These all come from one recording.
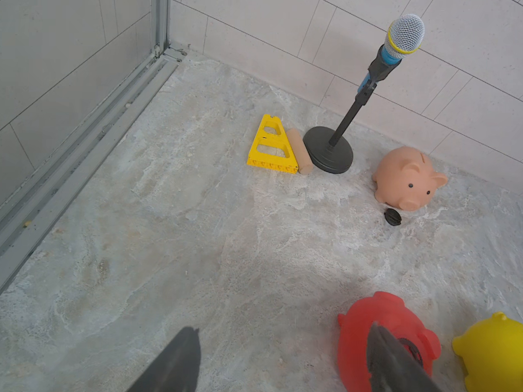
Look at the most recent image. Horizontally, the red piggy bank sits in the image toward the right.
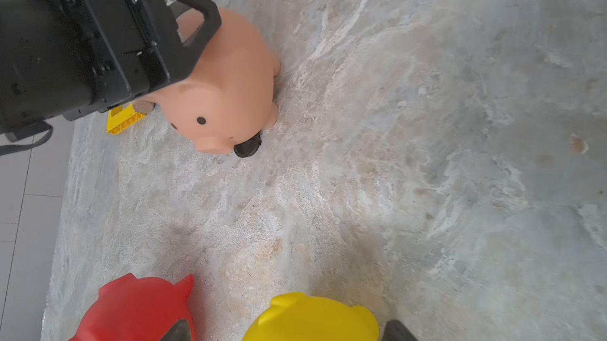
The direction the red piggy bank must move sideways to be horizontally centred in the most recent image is right.
